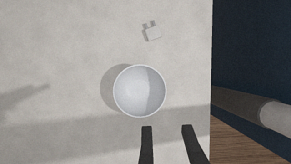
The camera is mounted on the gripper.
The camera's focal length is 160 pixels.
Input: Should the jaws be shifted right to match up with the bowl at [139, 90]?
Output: No.
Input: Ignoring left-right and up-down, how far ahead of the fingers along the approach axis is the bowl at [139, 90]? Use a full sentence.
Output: The approach depth from the fingertips to the bowl at [139, 90] is about 0.282 meters.
